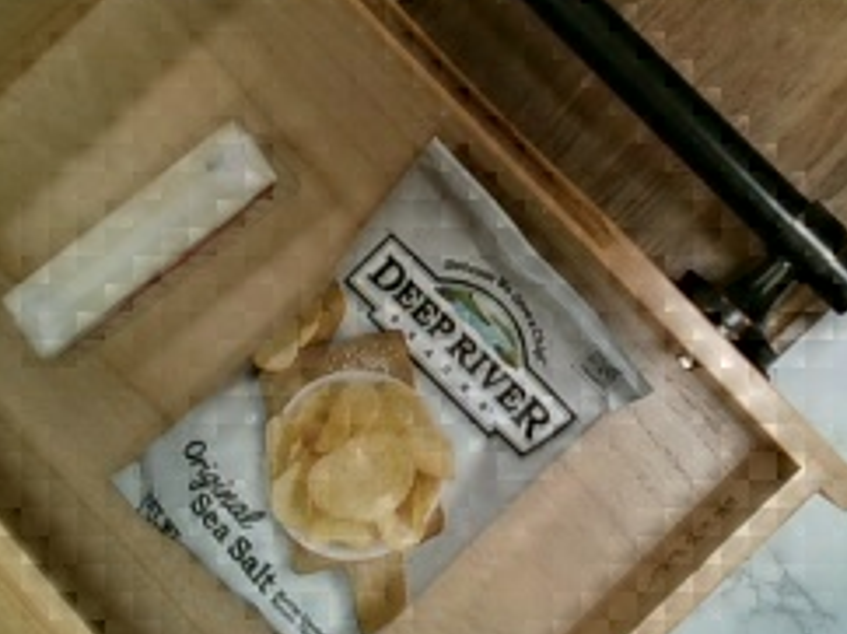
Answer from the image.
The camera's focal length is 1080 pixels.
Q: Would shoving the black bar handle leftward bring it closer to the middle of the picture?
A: yes
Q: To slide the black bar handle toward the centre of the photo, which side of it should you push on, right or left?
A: right
